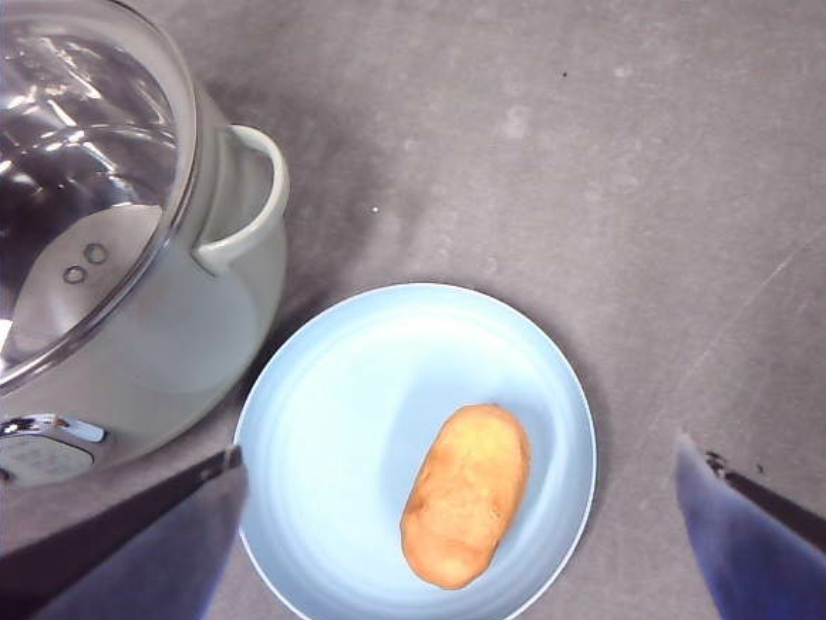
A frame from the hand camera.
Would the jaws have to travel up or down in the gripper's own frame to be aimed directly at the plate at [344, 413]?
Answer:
down
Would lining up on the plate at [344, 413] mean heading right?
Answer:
no
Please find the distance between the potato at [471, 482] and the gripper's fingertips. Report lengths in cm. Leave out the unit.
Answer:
18.2
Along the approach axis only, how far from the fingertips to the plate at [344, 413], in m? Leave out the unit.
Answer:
0.225
